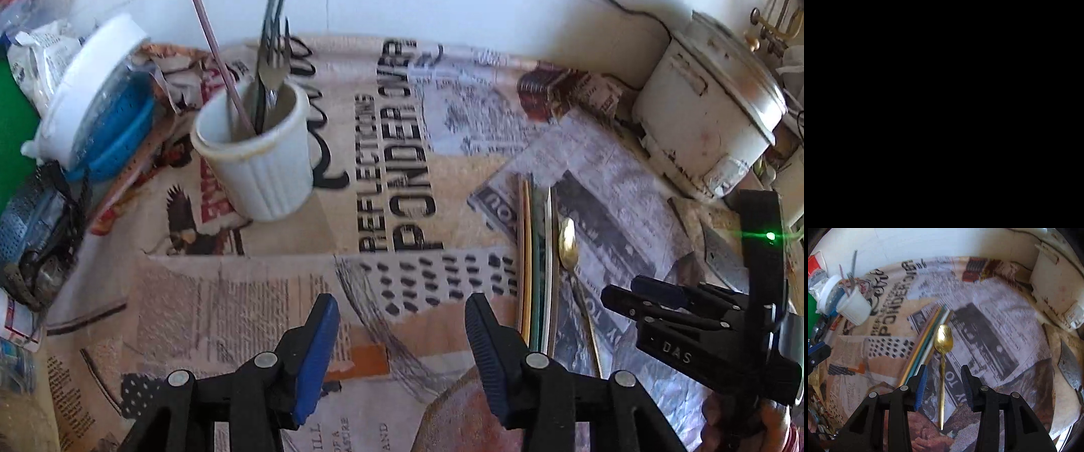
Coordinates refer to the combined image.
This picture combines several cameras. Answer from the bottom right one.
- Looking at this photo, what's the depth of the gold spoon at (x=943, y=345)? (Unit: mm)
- 177 mm
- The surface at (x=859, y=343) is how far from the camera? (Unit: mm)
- 222 mm
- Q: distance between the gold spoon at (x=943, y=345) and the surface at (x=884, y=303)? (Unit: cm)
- 22.8 cm
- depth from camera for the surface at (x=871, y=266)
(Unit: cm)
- 27.5 cm
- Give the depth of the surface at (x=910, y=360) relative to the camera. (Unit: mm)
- 187 mm
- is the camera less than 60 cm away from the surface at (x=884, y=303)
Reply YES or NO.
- YES
